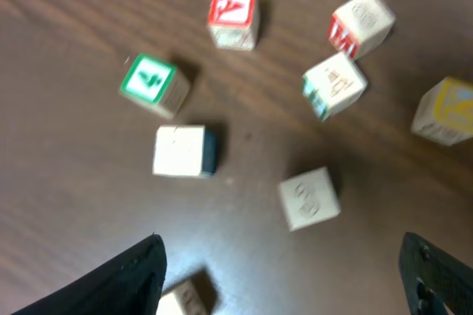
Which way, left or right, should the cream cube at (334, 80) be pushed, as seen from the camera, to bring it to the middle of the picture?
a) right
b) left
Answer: b
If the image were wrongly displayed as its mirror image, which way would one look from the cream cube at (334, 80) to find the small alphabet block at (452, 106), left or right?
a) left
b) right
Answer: a
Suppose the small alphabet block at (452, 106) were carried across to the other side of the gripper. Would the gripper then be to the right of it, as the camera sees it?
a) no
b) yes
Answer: b
